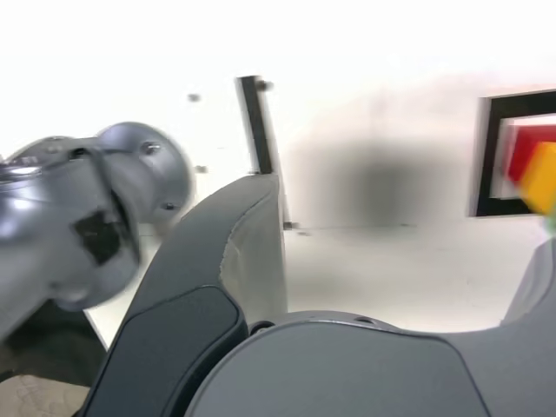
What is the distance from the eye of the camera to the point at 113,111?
312mm

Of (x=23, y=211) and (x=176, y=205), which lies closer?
(x=23, y=211)

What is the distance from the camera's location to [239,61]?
0.273m

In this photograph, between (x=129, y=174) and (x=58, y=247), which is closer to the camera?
(x=58, y=247)

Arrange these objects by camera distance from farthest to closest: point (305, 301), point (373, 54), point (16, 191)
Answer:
point (305, 301)
point (373, 54)
point (16, 191)

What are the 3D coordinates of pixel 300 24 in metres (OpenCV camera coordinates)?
(0.019, -0.138, 0.253)

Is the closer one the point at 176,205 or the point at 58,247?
the point at 58,247

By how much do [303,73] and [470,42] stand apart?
0.121 metres

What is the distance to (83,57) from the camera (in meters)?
0.292

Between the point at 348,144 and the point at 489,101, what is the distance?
110 millimetres

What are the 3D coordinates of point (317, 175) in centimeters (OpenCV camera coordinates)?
(3.8, -3.0, 31.1)

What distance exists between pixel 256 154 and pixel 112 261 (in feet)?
0.489

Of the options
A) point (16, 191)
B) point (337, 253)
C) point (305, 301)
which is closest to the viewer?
point (16, 191)

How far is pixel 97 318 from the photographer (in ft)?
1.540

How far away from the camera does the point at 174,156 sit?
1.031 feet

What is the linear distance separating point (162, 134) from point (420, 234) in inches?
10.30

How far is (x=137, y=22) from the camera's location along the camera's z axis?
0.271m

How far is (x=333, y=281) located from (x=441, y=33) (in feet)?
0.813

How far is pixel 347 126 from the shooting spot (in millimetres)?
284

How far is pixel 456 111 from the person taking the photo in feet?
0.867

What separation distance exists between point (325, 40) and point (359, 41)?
25 millimetres

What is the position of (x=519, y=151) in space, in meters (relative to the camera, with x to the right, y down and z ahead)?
(0.195, -0.046, 0.267)

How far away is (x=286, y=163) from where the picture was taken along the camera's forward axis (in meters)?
0.310
